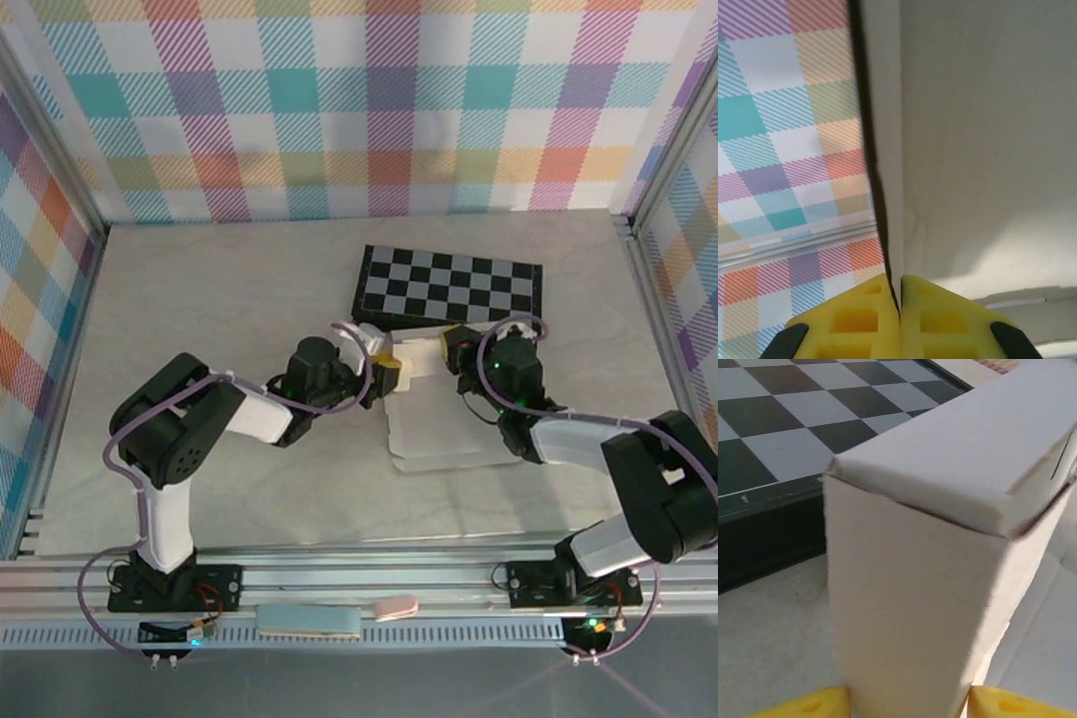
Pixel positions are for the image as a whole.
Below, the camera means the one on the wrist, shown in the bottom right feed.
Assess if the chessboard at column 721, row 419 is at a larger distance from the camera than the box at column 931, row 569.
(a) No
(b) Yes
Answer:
b
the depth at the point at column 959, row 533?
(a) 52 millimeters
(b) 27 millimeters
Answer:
a
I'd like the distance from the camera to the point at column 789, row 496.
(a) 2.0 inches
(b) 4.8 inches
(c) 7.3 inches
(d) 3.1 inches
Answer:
c
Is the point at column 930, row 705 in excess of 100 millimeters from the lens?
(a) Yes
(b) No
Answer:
b
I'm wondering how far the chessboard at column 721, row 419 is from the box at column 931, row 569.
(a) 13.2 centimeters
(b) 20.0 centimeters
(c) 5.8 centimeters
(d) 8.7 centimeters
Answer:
b
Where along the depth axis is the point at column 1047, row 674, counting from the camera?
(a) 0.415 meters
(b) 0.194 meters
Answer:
b
